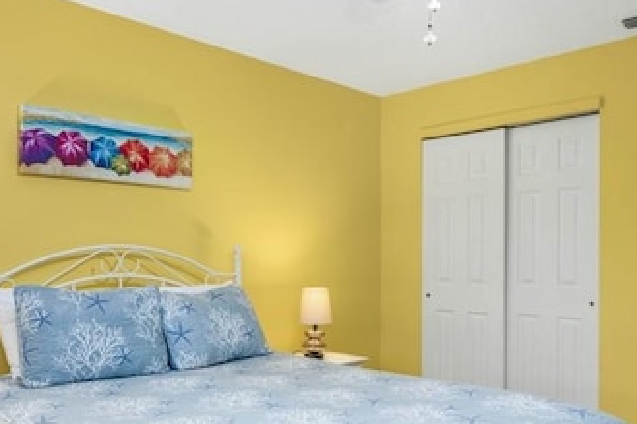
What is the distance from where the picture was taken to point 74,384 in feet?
7.20

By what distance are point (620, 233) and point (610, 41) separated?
3.60 ft

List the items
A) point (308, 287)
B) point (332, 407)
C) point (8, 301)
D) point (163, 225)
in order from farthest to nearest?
1. point (308, 287)
2. point (163, 225)
3. point (8, 301)
4. point (332, 407)

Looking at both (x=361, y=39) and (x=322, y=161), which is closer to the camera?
(x=361, y=39)

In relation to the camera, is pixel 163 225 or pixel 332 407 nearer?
pixel 332 407

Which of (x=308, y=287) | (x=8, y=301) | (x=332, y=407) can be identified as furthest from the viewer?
(x=308, y=287)

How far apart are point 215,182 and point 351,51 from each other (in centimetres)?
115

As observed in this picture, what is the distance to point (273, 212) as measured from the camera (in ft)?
12.7

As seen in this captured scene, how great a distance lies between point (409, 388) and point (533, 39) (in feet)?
7.45

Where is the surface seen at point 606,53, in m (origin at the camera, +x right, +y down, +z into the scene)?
(1.65, -0.90, 3.64)

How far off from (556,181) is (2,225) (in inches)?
124

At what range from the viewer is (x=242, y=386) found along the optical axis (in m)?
2.23

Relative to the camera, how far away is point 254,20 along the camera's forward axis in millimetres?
3220

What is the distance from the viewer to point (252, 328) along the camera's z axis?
2900mm

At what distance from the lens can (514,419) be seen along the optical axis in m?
1.81

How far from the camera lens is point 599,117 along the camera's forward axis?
3679mm

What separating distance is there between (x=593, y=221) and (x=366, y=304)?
166 centimetres

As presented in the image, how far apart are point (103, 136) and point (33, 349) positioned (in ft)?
3.90

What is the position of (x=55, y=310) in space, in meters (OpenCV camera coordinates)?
(-1.03, 0.39, 2.28)

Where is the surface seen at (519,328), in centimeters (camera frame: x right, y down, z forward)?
(130, 77, 394)

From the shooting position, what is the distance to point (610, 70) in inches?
143

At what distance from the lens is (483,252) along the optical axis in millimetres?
4115

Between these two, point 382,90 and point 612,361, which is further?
point 382,90
